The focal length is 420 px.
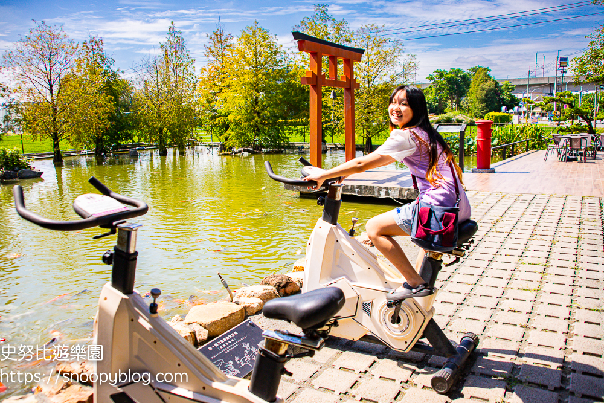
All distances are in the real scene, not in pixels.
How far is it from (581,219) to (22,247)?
8.37m

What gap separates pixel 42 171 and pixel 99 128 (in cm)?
852

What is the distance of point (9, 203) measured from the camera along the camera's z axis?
34.9ft

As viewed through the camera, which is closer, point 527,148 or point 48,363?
point 48,363

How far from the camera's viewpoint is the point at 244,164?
64.7 ft

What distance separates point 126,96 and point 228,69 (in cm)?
783

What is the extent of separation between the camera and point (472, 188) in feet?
29.8

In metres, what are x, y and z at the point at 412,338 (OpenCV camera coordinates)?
(0.65, 0.81, 2.46)

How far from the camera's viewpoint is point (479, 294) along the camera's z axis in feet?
11.7

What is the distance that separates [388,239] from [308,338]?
40.3 inches

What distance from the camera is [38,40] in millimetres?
21250

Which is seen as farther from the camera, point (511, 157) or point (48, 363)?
point (511, 157)

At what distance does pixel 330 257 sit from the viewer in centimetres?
260

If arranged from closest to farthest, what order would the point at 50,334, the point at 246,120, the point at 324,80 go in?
the point at 50,334 → the point at 324,80 → the point at 246,120

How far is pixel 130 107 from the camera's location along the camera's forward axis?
29234 mm

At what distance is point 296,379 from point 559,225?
16.2ft

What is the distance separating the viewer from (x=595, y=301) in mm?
3369

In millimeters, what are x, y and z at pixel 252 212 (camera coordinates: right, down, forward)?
(-1003, 234, 8492)

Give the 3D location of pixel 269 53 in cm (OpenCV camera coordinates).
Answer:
(-213, -977, 2750)

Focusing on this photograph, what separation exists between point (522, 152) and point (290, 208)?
14.9 meters

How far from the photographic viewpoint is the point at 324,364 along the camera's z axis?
2.59m

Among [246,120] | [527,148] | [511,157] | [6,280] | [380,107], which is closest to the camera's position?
[6,280]

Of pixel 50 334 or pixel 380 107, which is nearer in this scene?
pixel 50 334
